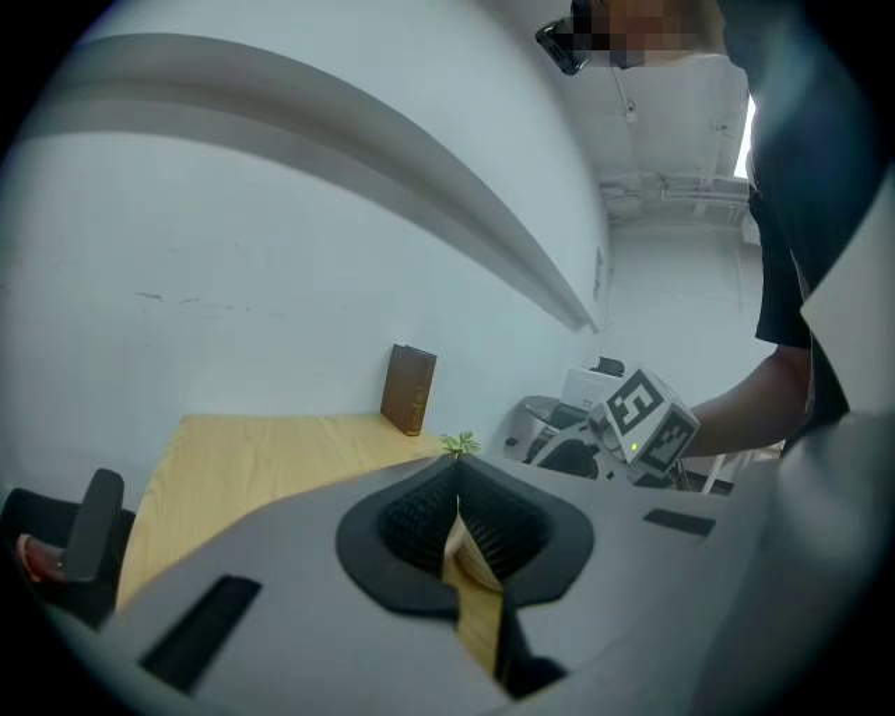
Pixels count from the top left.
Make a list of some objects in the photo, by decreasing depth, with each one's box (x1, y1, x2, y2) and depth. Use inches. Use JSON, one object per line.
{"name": "white box", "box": [561, 368, 624, 411], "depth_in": 37.5}
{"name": "brown book", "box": [380, 344, 436, 436], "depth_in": 21.4}
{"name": "green plant", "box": [441, 432, 481, 457], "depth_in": 17.0}

